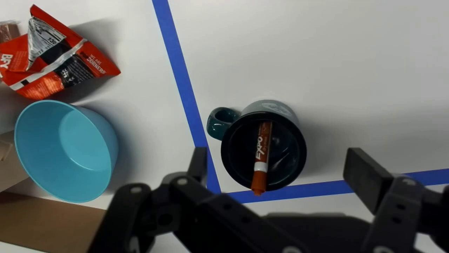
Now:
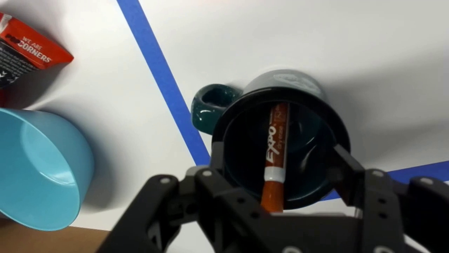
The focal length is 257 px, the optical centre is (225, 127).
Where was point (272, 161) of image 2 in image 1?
[259, 158]
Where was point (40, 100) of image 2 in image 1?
[83, 100]
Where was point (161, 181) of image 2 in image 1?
on the gripper
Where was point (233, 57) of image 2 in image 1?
[238, 88]
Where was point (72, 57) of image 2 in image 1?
[119, 72]
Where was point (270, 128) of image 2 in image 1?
[259, 137]
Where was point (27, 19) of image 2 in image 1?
[90, 41]
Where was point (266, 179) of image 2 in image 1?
[255, 169]
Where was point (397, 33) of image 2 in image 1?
[344, 87]
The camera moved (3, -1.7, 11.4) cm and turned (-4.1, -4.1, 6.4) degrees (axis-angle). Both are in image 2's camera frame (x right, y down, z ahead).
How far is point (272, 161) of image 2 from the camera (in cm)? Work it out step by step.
Match in image 1: (259, 158)
Lens distortion: small
Without the rotation = (259, 158) rotated by (4.1, 4.1, -6.4) degrees = (280, 135)
Disparity in y = 135 − 161 = -26 px
Pixels from centre = 135 − 127 = 8 px
Depth = (focal length × move down − pixels from centre × move ahead) ÷ disparity = (257 × (-1.7) − 8 × 11.4) ÷ (-26) = (-436.9 − 91.2) ÷ (-26) = -528.1 ÷ (-26) = 20.3 cm
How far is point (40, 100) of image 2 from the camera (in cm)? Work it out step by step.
Match in image 1: (83, 100)
Lens distortion: small
Without the rotation = (83, 100) rotated by (4.1, 4.1, -6.4) degrees = (102, 97)
Disparity in x = 102 − 40 = 62 px
Pixels from centre = 102 − 225 = -123 px
Depth = (focal length × move right − pixels from centre × move ahead) ÷ disparity = (257 × 3 − (-123) × 11.4) ÷ 62 = (771 − (-1402.2)) ÷ 62 = 2173.2 ÷ 62 = 35.1 cm
